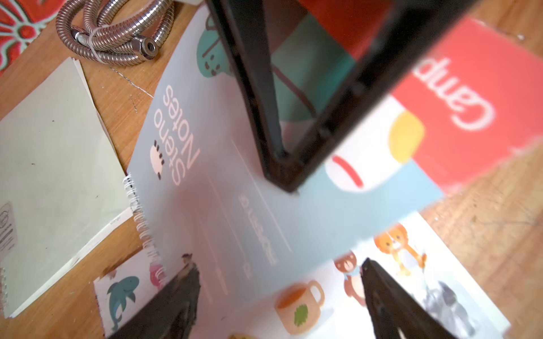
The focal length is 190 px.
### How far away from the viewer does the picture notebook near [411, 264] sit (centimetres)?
About 14.2 centimetres from the camera.

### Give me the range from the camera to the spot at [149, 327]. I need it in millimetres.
Close to 62 millimetres.

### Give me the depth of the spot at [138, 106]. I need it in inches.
9.4 inches from the camera.

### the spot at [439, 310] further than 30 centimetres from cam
no

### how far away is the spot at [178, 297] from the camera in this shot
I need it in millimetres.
Looks like 78 millimetres.

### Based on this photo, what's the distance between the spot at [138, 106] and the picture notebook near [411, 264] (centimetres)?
Best guess: 32.2 centimetres.

